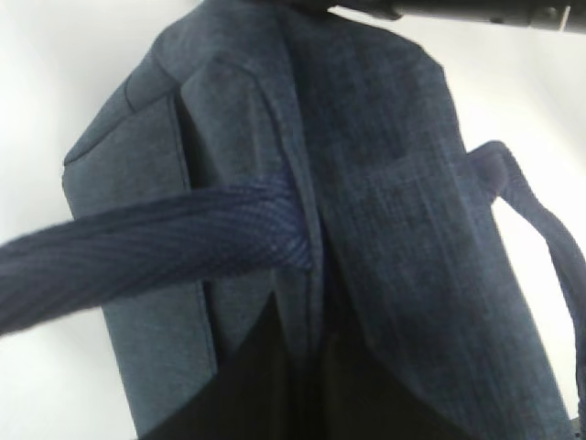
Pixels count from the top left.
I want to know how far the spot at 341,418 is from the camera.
About 2.6 inches
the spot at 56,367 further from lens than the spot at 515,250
Nope
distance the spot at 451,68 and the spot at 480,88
About 1.1 inches
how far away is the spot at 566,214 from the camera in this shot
About 14.3 inches
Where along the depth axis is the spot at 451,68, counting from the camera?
About 13.0 inches
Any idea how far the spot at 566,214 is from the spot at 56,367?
About 14.6 inches
